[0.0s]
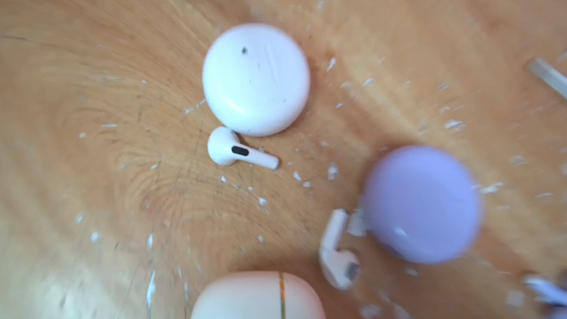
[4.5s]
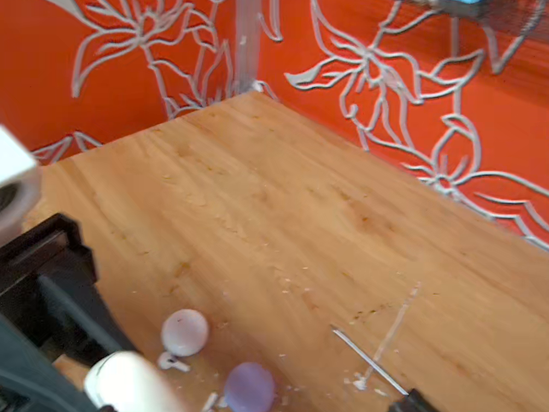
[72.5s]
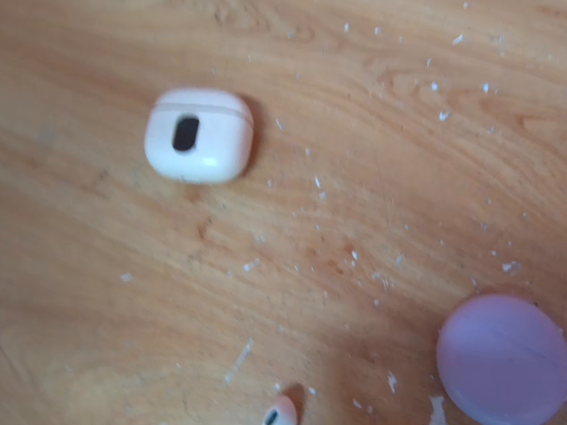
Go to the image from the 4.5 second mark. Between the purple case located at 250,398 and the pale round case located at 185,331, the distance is 96 millimetres.
